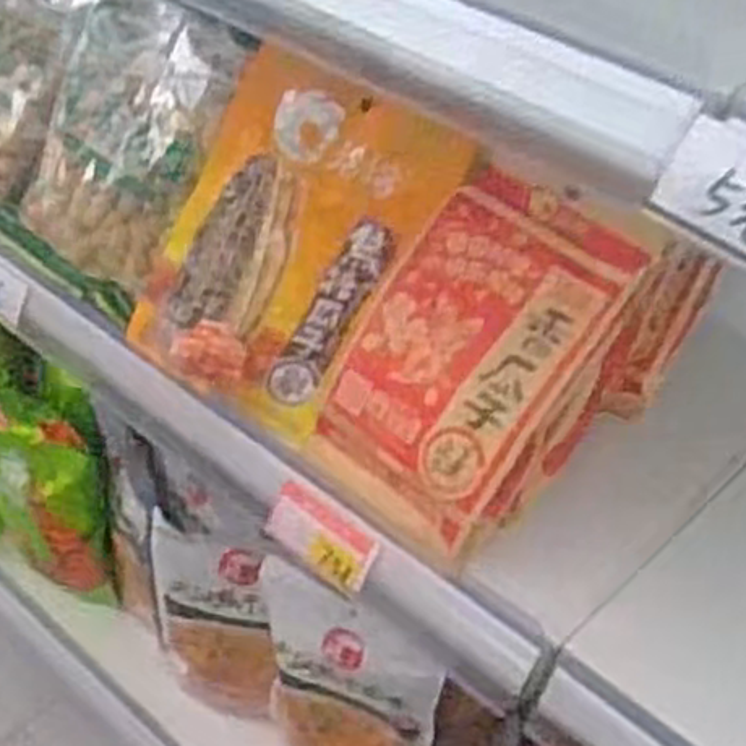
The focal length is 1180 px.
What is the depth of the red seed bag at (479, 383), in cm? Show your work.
Edges: (582, 212), (361, 499)
Actual size ≈ 20.6 cm
Size in the image = √((582 − 361)² + (499 − 212)²) = 362 px
Distance = focal length × actual size ÷ size in the image = 1180 × 20.6 ÷ 362 = 67.1 cm
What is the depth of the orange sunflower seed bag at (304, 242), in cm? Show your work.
Edges: (373, 91), (199, 391)
Actual size ≈ 21.5 cm
Size in the image = √((373 − 199)² + (391 − 91)²) = 347 px
Distance = focal length × actual size ÷ size in the image = 1180 × 21.5 ÷ 347 = 73.1 cm
